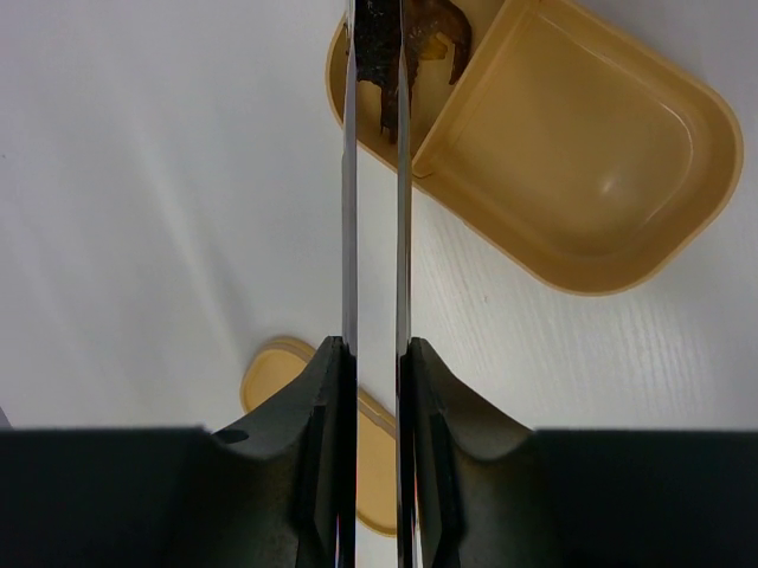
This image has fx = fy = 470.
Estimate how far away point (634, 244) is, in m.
0.23
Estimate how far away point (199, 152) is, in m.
0.34
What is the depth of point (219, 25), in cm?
29.8
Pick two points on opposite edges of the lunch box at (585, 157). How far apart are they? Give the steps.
True span ≈ 15.3 cm
Endpoints: (435, 60), (699, 231)
Span in the image = √((699 − 435)² + (231 − 60)²) = 315 px
